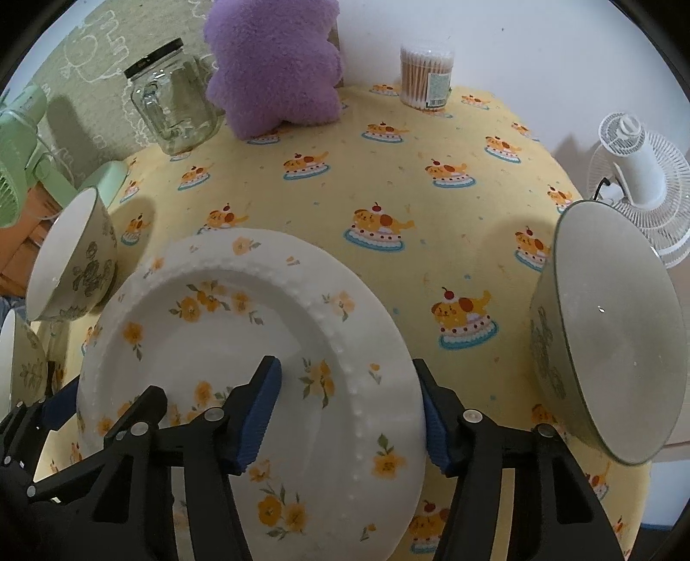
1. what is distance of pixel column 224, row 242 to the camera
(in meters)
0.134
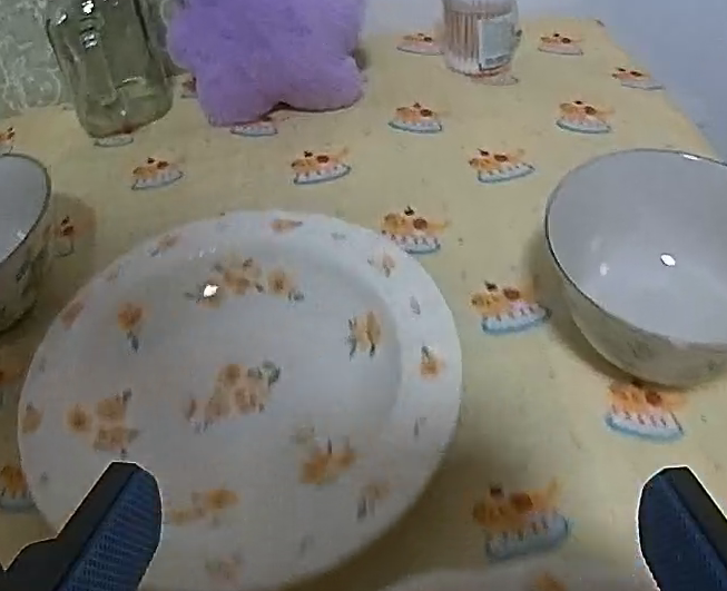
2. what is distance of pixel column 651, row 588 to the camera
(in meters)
0.211
